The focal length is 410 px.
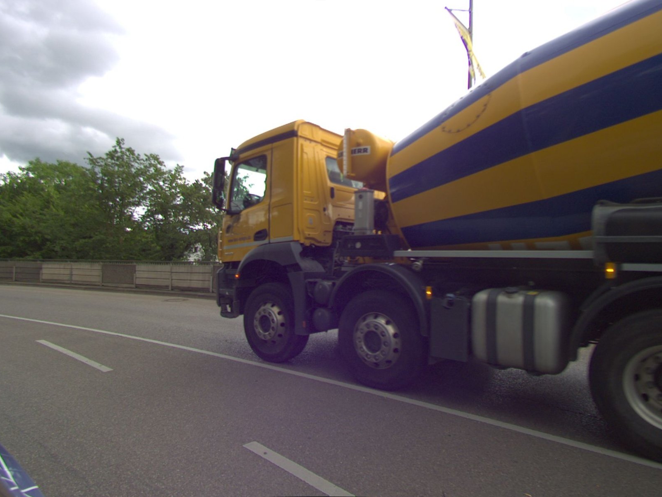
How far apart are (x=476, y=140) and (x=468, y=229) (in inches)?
41.1

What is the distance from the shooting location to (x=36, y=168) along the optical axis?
41.2m

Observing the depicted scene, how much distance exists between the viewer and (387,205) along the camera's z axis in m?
5.21

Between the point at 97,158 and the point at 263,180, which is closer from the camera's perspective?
the point at 263,180

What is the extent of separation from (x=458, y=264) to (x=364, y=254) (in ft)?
3.42

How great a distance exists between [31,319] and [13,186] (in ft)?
113

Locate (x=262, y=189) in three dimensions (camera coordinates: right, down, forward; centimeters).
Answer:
(-88, -75, 539)

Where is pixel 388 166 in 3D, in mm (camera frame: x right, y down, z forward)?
(727, -1002, 5181)

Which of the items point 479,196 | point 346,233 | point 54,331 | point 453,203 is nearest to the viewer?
point 479,196

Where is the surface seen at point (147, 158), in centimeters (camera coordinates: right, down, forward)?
(-1213, -580, 2715)

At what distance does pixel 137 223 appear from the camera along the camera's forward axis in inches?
1000

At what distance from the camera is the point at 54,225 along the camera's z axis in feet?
81.5

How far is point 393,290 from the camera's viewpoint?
4483 mm

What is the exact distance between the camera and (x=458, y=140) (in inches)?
186

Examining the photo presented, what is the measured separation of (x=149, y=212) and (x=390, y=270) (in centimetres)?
2311

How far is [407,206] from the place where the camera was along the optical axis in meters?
5.67

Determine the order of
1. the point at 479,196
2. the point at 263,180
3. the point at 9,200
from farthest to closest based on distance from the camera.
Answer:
the point at 9,200
the point at 263,180
the point at 479,196

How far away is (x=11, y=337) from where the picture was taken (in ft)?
24.1

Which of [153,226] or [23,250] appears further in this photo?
[23,250]

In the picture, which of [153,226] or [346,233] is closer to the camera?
[346,233]

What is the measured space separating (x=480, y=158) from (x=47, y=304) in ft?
44.5

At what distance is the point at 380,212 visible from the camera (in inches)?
202

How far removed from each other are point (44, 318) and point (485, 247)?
1015 centimetres
